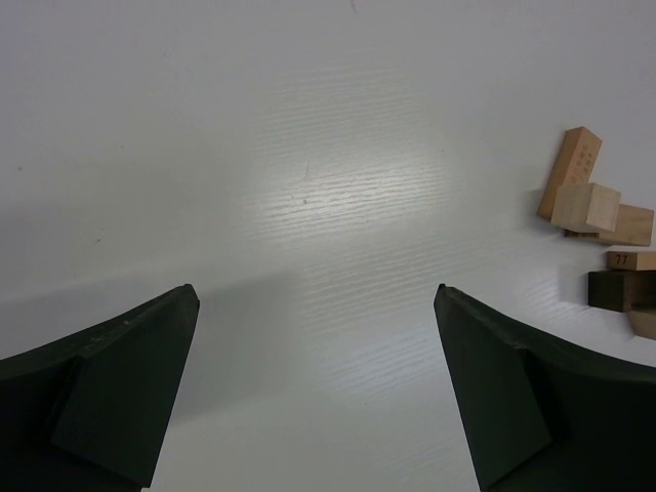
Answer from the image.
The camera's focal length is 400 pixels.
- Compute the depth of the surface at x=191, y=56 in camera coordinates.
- The surface at x=191, y=56 sits about 22.4 cm away.
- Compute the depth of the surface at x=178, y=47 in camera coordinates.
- The surface at x=178, y=47 sits about 22.2 cm away.
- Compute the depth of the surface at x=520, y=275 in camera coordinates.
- The surface at x=520, y=275 sits about 31.0 cm away.
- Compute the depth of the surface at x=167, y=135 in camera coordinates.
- The surface at x=167, y=135 sits about 22.2 cm away.
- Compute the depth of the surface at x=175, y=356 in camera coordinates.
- The surface at x=175, y=356 sits about 13.1 cm away.
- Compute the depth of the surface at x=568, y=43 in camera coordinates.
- The surface at x=568, y=43 sits about 31.5 cm away.
